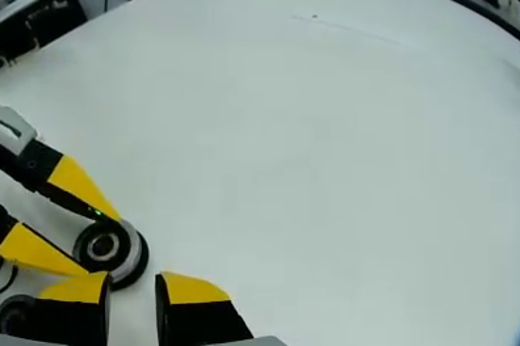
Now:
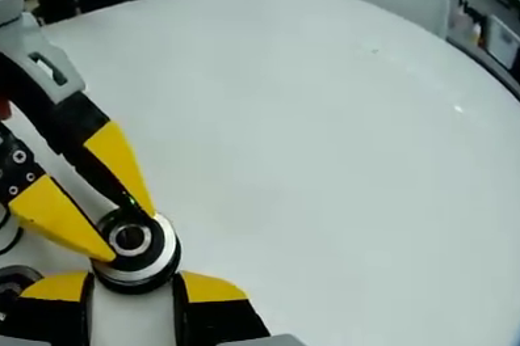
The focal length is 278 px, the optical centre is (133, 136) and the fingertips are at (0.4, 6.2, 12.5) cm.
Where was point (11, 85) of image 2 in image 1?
out of view
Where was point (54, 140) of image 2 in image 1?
[27, 182]
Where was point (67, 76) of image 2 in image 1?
[20, 129]
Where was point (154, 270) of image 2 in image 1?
[124, 269]
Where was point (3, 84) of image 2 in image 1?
out of view
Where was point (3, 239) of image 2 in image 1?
[3, 277]
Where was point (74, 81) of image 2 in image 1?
[27, 132]
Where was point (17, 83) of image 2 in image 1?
out of view
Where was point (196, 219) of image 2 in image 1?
[159, 215]
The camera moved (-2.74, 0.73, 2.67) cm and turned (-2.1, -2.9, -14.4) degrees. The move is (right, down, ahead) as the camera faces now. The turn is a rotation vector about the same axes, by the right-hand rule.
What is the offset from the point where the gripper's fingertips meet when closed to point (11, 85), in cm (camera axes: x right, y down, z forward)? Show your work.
Same point in image 1: out of view, so can't triangulate
Depth by eye ≈ 13.5 cm
Right of the camera ≈ -6.5 cm
Down from the camera ≈ -2.7 cm
From the fingertips = (right, down, depth) − fingertips = (-6.5, -2.7, 13.5) − (0.4, 6.2, 12.5) = (-6.9, -8.9, 1.0) cm
Is that point where the fingertips would close? no
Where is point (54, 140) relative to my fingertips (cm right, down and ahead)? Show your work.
Same point in image 1: (27, 182)
Lens distortion: too large to triangulate
Depth by eye ≈ 13.1 cm
Right of the camera = (x − centre x) × depth / focal length = (54 − 133) × 13.1 / 278 = -3.7 cm
Down from the camera = (y − centre y) × depth / focal length = (140 − 136) × 13.1 / 278 = 0.2 cm
From the fingertips = (right, down, depth) − fingertips = (-3.7, 0.2, 13.1) − (0.4, 6.2, 12.5) = (-4.1, -6.0, 0.6) cm
Is that point where the fingertips would close? no
